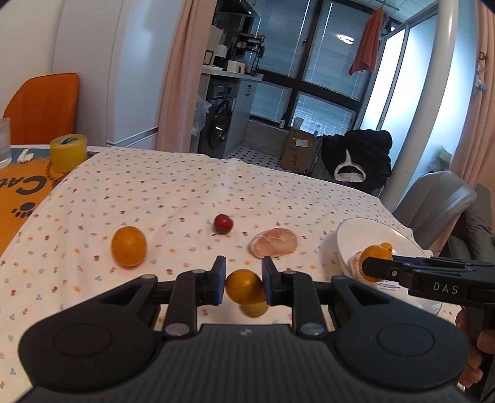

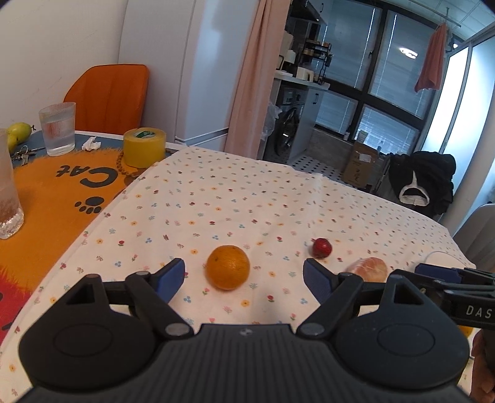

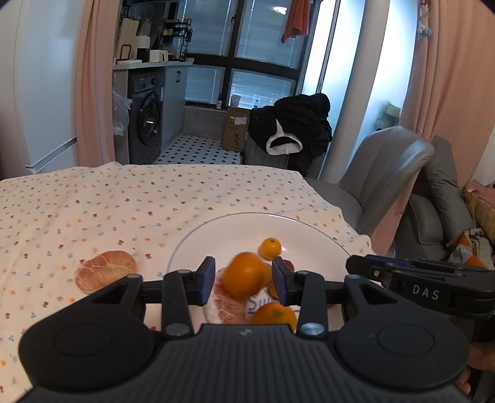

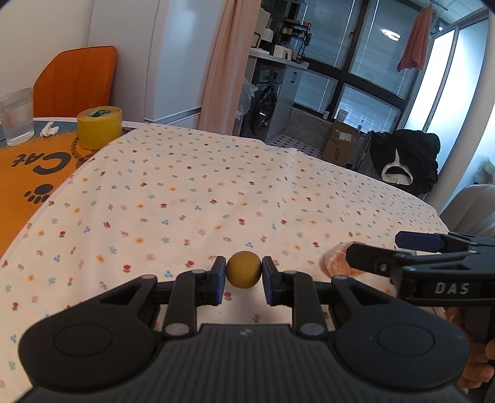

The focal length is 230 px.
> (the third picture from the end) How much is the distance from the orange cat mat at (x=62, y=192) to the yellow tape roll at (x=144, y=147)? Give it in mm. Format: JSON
{"estimate_mm": 157}
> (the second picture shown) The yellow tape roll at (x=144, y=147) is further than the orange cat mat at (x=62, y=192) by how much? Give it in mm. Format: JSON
{"estimate_mm": 82}
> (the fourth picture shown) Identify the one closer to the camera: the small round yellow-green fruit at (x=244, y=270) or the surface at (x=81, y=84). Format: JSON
{"estimate": "small round yellow-green fruit at (x=244, y=270)"}
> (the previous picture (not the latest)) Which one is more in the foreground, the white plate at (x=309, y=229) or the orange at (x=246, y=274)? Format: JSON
{"estimate": "orange"}
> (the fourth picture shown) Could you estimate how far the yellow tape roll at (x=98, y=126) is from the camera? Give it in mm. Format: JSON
{"estimate_mm": 282}
